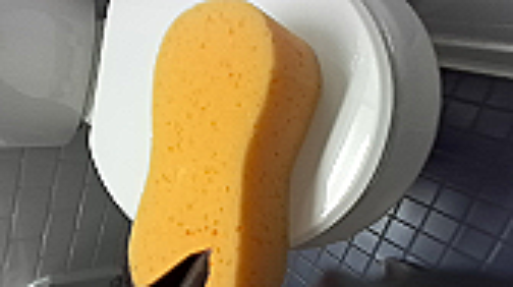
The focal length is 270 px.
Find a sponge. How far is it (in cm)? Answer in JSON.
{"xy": [236, 77], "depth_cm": 16.1}
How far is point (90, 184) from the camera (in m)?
0.812
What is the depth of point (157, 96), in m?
0.210
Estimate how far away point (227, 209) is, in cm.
16.1
